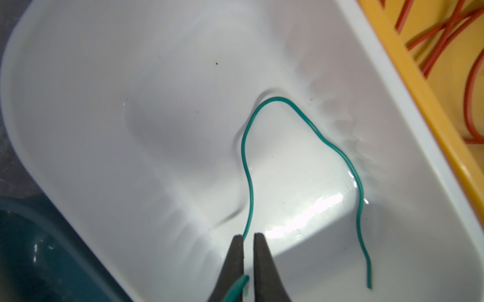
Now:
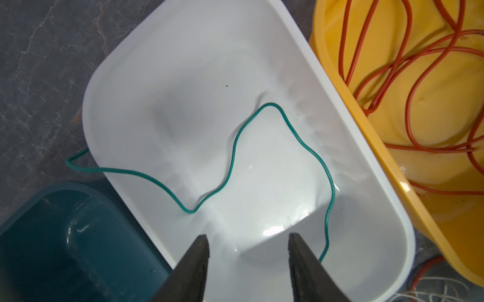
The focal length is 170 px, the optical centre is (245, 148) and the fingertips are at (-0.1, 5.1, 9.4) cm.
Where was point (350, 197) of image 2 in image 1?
[379, 206]
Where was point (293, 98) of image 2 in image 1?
[306, 78]
